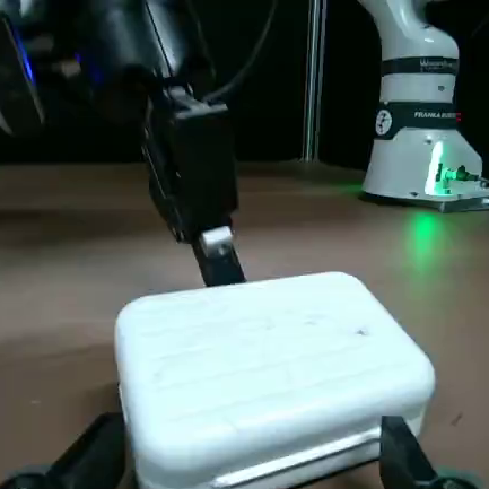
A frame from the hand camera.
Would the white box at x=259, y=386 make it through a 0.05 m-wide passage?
no
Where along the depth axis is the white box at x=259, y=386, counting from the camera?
0.138 m
